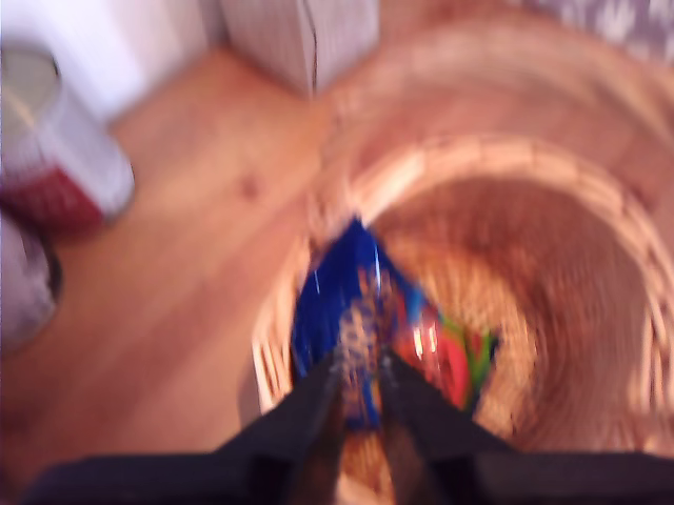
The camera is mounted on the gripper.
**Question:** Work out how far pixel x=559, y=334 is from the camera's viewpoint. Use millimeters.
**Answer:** That's 295 millimeters.

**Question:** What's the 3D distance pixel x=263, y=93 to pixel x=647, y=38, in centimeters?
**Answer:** roughly 35.5 centimeters

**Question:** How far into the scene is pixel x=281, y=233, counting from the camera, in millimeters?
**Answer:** Its depth is about 370 millimeters.

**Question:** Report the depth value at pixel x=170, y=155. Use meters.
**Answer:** That's 0.406 meters.

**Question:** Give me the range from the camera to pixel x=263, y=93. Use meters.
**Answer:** It's roughly 0.430 meters from the lens.

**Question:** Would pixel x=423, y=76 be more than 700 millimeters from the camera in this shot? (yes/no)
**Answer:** No

